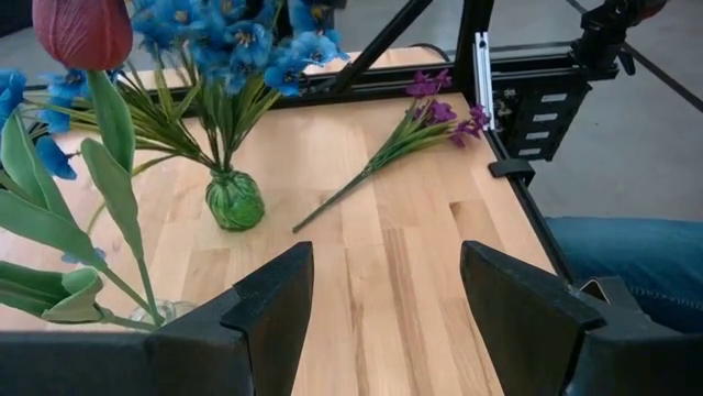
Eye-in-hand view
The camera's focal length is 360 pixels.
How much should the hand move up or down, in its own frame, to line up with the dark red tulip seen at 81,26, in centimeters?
7 centimeters up.
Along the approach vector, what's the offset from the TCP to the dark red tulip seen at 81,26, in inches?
Roughly 2 inches.
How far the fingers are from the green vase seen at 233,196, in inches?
Roughly 14 inches.
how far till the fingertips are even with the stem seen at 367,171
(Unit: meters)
Roughly 0.39 meters.
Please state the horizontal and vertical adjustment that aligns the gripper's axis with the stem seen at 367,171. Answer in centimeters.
1 centimeter to the right, then 8 centimeters down.
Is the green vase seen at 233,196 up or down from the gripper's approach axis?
Down.
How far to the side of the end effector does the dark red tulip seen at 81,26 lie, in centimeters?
12 centimeters to the left.
